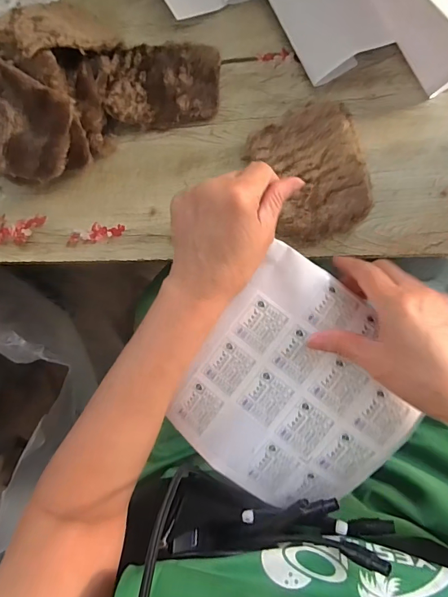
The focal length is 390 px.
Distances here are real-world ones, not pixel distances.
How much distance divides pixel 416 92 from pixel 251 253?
26.7cm

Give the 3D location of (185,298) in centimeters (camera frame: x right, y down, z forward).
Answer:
(-2.8, 0.0, 28.8)

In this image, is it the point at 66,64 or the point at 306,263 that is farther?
the point at 66,64

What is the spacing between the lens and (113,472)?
300 millimetres

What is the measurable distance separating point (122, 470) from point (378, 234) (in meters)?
0.316

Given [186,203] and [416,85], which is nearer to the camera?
[186,203]

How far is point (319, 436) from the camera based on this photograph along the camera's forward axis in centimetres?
31.6

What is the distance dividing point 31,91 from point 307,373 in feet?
1.171

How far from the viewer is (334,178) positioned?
37.5cm

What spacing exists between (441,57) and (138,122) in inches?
11.79

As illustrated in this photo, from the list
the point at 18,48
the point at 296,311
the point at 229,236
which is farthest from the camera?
the point at 18,48

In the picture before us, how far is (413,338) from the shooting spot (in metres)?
0.251

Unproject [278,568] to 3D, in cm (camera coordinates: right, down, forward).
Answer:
(3.9, 19.1, 27.3)

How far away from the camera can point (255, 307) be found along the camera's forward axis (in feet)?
1.067

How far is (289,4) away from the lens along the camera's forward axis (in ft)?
1.323

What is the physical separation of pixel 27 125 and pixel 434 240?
0.409 m

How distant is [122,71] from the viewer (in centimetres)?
42.9

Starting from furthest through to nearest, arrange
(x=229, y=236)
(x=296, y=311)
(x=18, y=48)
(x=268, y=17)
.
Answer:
1. (x=268, y=17)
2. (x=18, y=48)
3. (x=296, y=311)
4. (x=229, y=236)

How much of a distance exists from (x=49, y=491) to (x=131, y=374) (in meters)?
0.107

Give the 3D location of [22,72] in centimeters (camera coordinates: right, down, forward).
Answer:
(-19.0, -21.3, 36.4)

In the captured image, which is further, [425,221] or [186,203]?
[425,221]

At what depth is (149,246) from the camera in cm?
41.8

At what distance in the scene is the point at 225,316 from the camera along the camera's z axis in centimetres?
33.0
